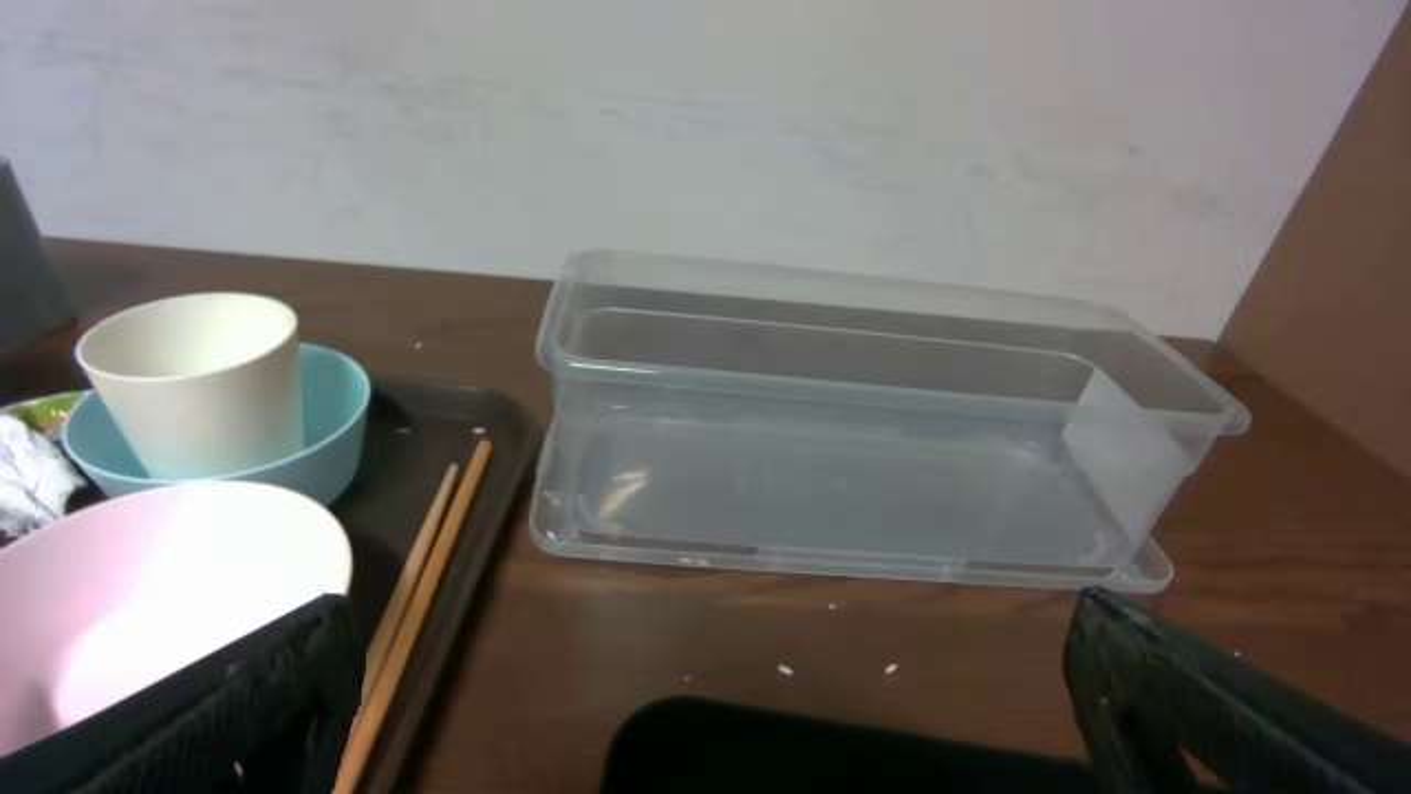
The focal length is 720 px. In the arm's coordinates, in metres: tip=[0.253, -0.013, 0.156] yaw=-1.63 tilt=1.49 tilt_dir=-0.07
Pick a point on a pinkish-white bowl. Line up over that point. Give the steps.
Pinkish-white bowl: pixel (173, 565)
Going straight down, the gripper lands: below the image
Offset right in the image ≈ -0.195 m
Offset up in the image ≈ 0.143 m
Image right, in the arm's axes = (cos(yaw), sin(yaw)) = (cos(-1.63), sin(-1.63)) = (-0.059, -0.998)
Image up, in the arm's axes = (-sin(yaw), cos(yaw)) = (0.998, -0.059)
Move = offset right × image right + offset up × image up = -0.195 × (-0.059, -0.998) + 0.143 × (0.998, -0.059) = (0.154, 0.186) m
Target = tip + move = (0.253, -0.013) + (0.154, 0.186) = (0.407, 0.173) m
Distance to move = √(0.154² + 0.186²) = 0.241 m
Lined up before moving (within 0.02 m)? 0.241 ≥ 0.02, so no
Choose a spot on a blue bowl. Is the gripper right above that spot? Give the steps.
Blue bowl: pixel (316, 473)
Going straight down, the gripper lands: below the image
Offset right in the image ≈ -0.164 m
Offset up in the image ≈ 0.199 m
Image right, in the arm's axes = (cos(yaw), sin(yaw)) = (cos(-1.63), sin(-1.63)) = (-0.059, -0.998)
Image up, in the arm's axes = (-sin(yaw), cos(yaw)) = (0.998, -0.059)
Move = offset right × image right + offset up × image up = -0.164 × (-0.059, -0.998) + 0.199 × (0.998, -0.059) = (0.208, 0.152) m
Target = tip + move = (0.253, -0.013) + (0.208, 0.152) = (0.461, 0.139) m
Distance to move = √(0.208² + 0.152²) = 0.258 m
Lined up (within 0.02 m)? 0.258 ≥ 0.02, so no
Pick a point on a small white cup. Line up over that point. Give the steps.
Small white cup: pixel (228, 389)
Going straight down, the gripper lands: below the image
Offset right in the image ≈ -0.186 m
Offset up in the image ≈ 0.187 m
Image right, in the arm's axes = (cos(yaw), sin(yaw)) = (cos(-1.63), sin(-1.63)) = (-0.059, -0.998)
Image up, in the arm's axes = (-sin(yaw), cos(yaw)) = (0.998, -0.059)
Move = offset right × image right + offset up × image up = -0.186 × (-0.059, -0.998) + 0.187 × (0.998, -0.059) = (0.198, 0.175) m
Target = tip + move = (0.253, -0.013) + (0.198, 0.175) = (0.451, 0.162) m
Distance to move = √(0.198² + 0.175²) = 0.264 m
Lined up before moving (within 0.02 m)? 0.264 ≥ 0.02, so no
